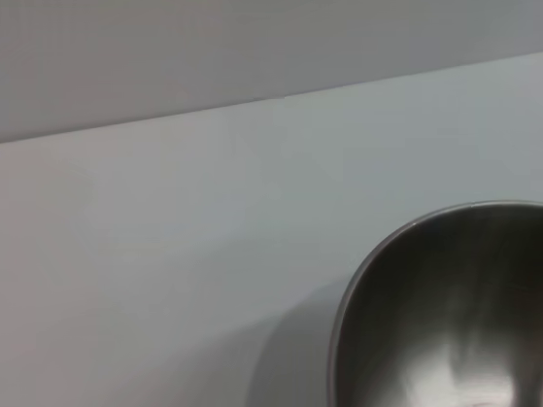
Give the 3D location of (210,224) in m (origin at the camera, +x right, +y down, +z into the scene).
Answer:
(-0.037, 0.013, 0.362)

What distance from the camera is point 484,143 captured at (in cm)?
47.3

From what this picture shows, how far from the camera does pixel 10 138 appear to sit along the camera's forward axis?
0.39 m

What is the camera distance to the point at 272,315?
0.32m

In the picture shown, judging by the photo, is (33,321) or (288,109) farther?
(288,109)

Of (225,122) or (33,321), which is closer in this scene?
(33,321)

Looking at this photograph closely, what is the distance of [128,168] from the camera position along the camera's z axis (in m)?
0.39

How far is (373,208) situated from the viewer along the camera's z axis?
395 mm

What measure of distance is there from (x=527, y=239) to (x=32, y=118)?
11.91 inches

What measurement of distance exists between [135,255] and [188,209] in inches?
1.96

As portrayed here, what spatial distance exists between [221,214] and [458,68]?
1.018 ft

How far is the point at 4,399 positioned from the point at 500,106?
44.3 cm

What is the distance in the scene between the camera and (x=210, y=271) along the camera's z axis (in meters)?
0.34

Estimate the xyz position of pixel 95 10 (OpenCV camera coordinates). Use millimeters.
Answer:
(-104, -114, 355)

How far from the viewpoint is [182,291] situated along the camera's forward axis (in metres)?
0.32

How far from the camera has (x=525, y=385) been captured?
284 millimetres

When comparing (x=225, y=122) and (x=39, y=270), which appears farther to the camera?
(x=225, y=122)

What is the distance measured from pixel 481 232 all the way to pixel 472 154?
20.4 cm

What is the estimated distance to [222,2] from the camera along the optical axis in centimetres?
39.2

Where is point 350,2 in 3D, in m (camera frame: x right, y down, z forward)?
(0.059, -0.150, 0.444)

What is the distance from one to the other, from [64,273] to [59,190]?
2.61 inches
